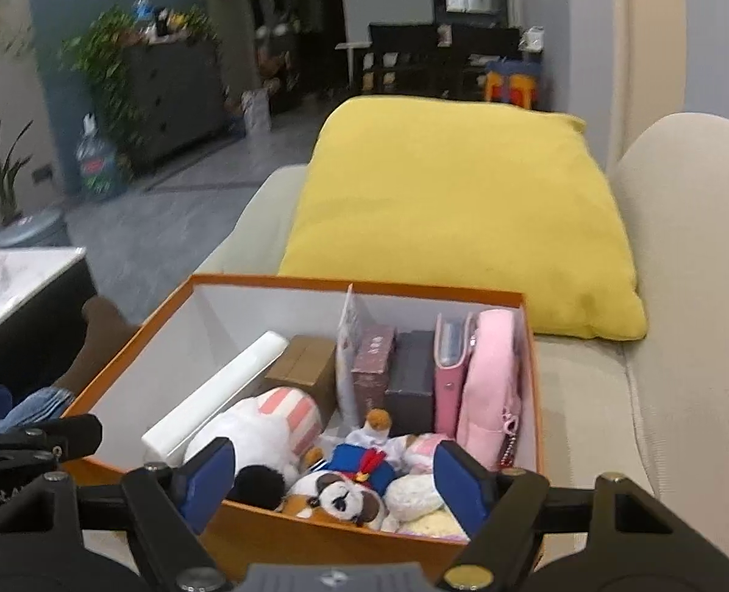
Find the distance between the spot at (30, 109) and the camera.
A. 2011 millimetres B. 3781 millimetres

A

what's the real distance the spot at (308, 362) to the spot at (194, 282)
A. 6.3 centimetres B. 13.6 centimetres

B

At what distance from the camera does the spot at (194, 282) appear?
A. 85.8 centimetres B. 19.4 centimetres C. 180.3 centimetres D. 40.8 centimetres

D

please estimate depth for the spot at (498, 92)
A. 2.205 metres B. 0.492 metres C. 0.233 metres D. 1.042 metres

A

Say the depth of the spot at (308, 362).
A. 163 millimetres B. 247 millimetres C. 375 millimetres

C

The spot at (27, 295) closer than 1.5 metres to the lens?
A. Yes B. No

A

